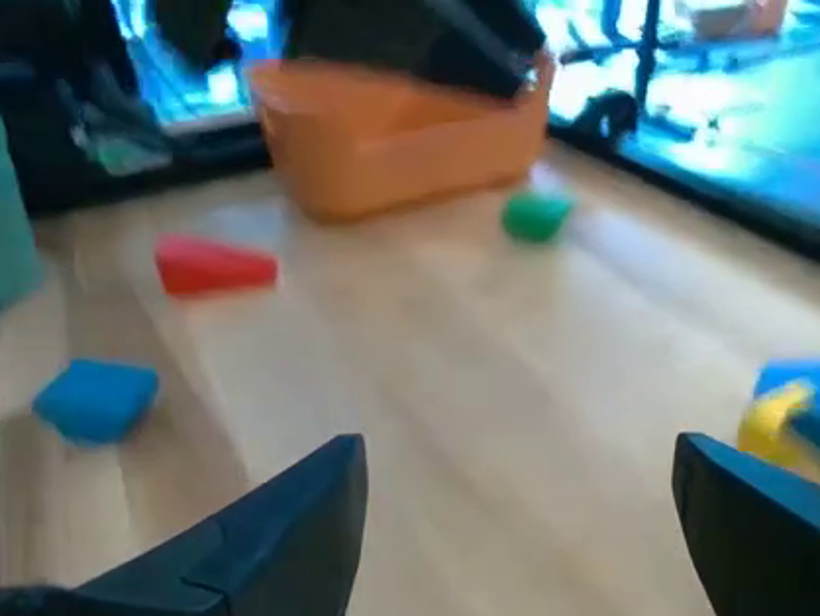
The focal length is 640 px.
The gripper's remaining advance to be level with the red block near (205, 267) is 0.246 meters.
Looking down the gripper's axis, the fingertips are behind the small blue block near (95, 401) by 0.136 meters.
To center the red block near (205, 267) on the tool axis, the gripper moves 0.155 meters to the left and 0.025 meters down.
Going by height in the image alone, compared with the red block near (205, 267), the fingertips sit lower.
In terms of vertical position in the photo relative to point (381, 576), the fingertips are further up.
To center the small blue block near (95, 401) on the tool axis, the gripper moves 0.161 meters to the left and 0.053 meters down.
